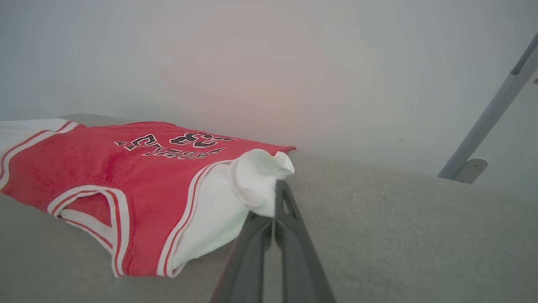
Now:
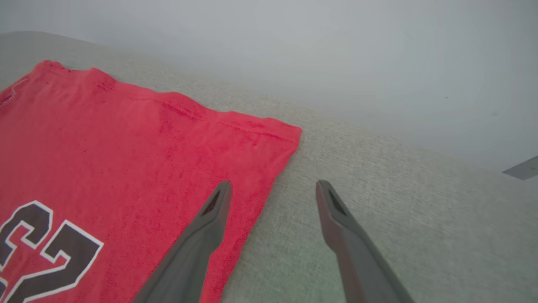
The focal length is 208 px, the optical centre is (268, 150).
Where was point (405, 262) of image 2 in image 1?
[330, 216]
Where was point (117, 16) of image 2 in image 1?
[137, 102]
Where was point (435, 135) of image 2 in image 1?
[368, 158]
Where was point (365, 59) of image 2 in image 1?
[304, 112]
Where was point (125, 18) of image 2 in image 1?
[143, 103]
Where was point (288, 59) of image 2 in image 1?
[256, 119]
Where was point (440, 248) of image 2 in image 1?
[354, 208]
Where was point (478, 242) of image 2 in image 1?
[381, 203]
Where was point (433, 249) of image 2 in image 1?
[349, 208]
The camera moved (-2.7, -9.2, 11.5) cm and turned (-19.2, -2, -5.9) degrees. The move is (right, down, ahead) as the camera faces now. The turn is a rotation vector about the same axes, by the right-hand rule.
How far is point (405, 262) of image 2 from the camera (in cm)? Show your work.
In image 1: (330, 216)
Lens distortion: small
With the camera's turn undone = (330, 216) rotated by (19.2, 2, 5.9) degrees = (331, 151)
Parallax in y = 151 − 262 = -111 px
Pixels from centre = 151 − 150 = 1 px
Depth = (focal length × move down − pixels from centre × move ahead) / parallax = (208 × (-9.2) − 1 × 11.5) / (-111) = (-1913.6 − 11.5) / (-111) = -1925.1 / (-111) = 17.3 cm
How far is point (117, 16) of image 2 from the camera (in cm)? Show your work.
In image 1: (137, 102)
Lens distortion: too large to triangulate
Depth ≈ 38.7 cm
